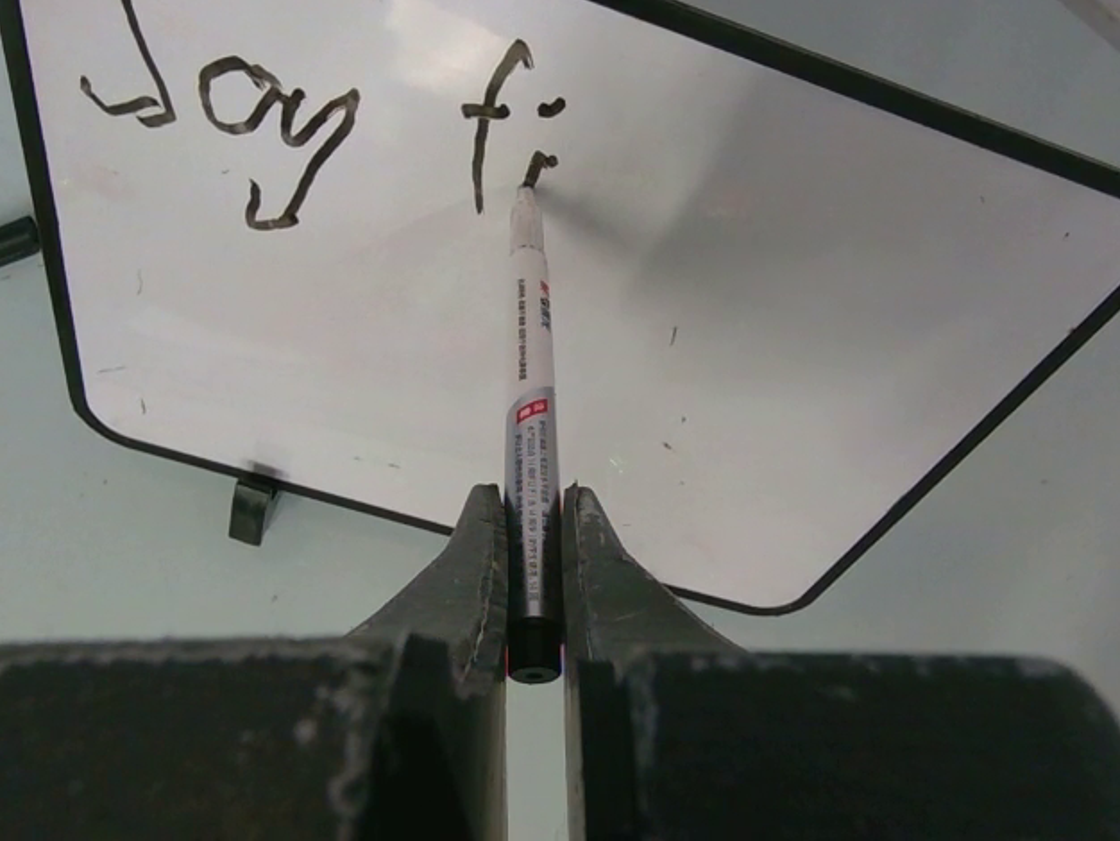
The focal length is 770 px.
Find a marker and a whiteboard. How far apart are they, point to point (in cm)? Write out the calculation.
Marker: at (534, 594), depth ~ 9.0 cm
Whiteboard: at (840, 258), depth ~ 21.7 cm
Gap across the image ~ 10.7 cm
Depth gap = 21.7 - 9.0 = 12.7 cm
Straight-line distance = sqrt(gap across the image**2 + depth gap**2) = sqrt(10.7**2 + 12.7**2) = 16.6 cm
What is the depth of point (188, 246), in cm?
23.7
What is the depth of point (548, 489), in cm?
14.0
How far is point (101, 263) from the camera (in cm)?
24.4
